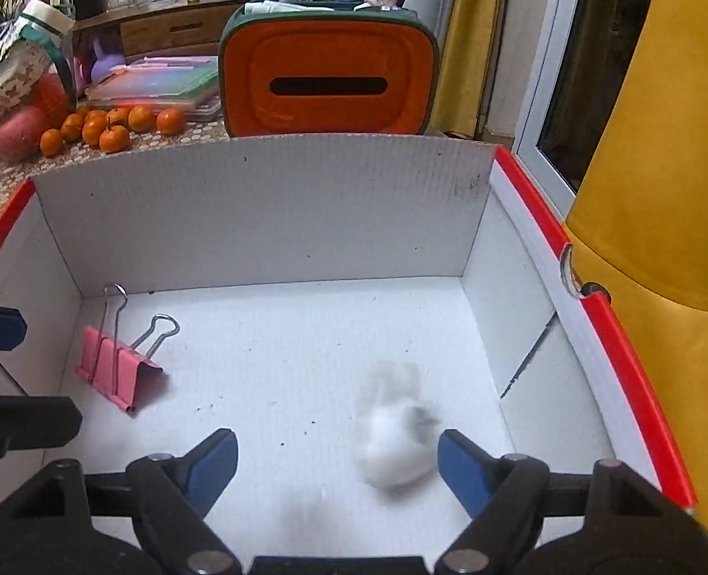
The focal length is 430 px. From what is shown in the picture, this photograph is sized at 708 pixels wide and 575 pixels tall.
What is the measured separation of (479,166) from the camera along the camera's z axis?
242mm

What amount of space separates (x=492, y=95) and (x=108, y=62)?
4.791 feet

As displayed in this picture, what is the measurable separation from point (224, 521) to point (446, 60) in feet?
4.86

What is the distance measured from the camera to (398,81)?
358mm

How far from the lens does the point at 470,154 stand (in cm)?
23.6

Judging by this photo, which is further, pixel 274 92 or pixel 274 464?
pixel 274 92

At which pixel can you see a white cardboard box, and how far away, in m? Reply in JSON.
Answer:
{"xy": [262, 218], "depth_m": 0.252}

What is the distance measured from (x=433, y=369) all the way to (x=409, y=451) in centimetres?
6.6

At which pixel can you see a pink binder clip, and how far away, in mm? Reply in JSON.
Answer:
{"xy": [119, 369], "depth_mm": 214}

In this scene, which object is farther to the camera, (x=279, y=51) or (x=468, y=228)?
(x=279, y=51)

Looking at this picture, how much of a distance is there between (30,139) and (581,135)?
5.520 feet

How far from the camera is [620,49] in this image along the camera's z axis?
118.0 centimetres

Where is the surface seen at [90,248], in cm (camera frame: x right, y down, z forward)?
(-16.9, -2.9, 24.3)

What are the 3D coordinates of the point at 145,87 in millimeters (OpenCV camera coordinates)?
(-252, -255, 454)

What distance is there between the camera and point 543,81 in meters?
1.24

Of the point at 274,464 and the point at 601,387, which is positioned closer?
the point at 601,387

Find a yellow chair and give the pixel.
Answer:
(699,171)

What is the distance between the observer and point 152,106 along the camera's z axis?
0.46m

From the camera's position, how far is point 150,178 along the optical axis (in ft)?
0.72

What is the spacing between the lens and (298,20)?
12.02 inches
